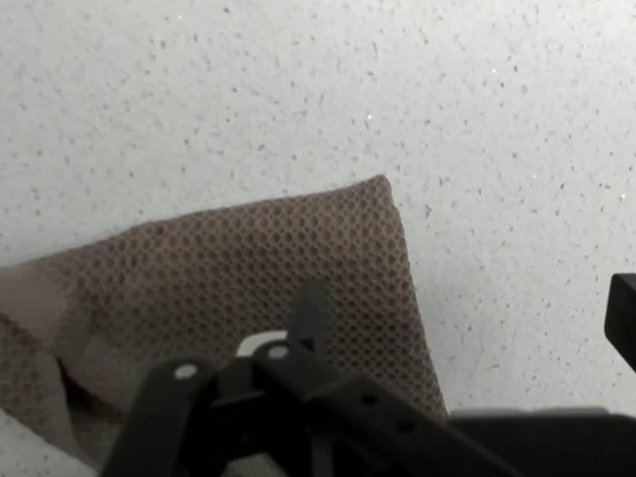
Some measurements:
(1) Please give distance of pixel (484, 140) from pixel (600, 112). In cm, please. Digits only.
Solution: 6.1
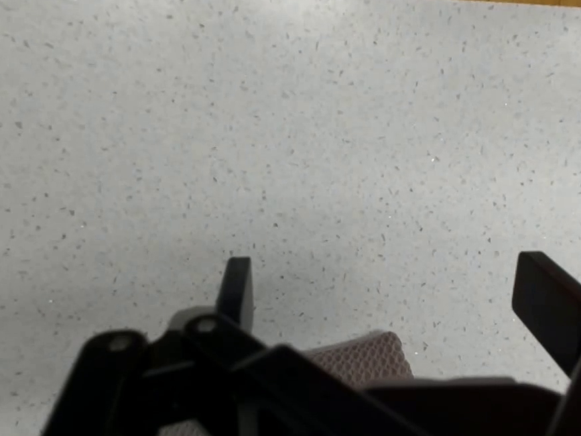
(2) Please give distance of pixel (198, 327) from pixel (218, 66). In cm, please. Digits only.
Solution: 18.4
